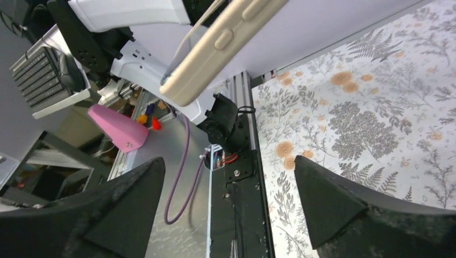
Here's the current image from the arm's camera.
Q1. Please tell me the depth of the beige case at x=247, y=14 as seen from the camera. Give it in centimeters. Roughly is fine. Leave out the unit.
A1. 6

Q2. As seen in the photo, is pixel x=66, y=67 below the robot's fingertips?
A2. no

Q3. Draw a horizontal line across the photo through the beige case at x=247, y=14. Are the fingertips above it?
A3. no

